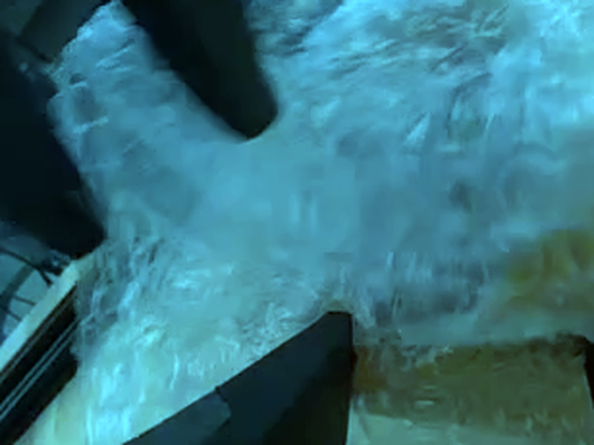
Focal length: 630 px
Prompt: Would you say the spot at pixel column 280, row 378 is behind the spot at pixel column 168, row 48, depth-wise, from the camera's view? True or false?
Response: False

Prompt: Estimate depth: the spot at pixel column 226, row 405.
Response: 7.4 cm

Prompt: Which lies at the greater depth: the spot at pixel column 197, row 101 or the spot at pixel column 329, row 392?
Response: The spot at pixel column 197, row 101

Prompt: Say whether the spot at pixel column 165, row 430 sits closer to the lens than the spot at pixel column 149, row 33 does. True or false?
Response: True

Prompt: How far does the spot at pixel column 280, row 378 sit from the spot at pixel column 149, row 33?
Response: 6.3 cm

